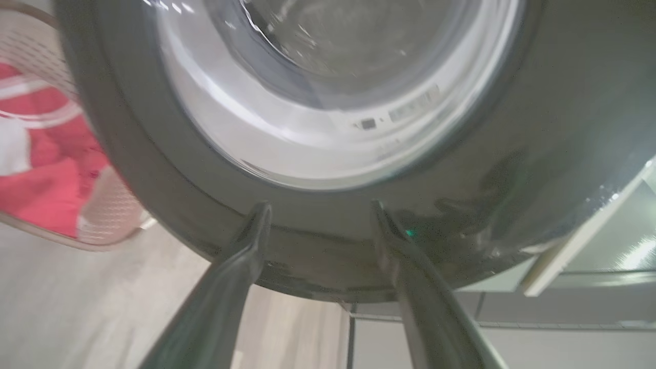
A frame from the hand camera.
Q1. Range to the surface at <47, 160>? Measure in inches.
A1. 12.7 in

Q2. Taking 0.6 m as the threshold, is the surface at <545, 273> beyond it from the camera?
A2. no

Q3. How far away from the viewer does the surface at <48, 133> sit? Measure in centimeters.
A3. 32.3 cm

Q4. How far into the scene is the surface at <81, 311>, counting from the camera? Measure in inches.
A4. 16.0 in

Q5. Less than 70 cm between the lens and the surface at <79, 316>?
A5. yes

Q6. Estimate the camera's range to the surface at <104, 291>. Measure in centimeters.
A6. 44.5 cm

